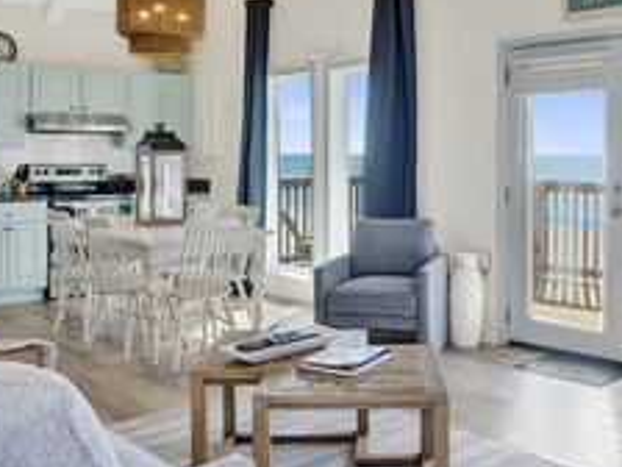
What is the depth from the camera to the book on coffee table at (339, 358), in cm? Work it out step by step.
Opposite edges: (302, 358), (387, 358)
True size parallel to the image plane ~ 31.5 cm
Size in pixels = 387 - 302 = 85 px
Focal length ~ 760 px
Distance from the camera = focal length * true size / size in pixels = 760 * 31.5 / 85 = 281.6 cm
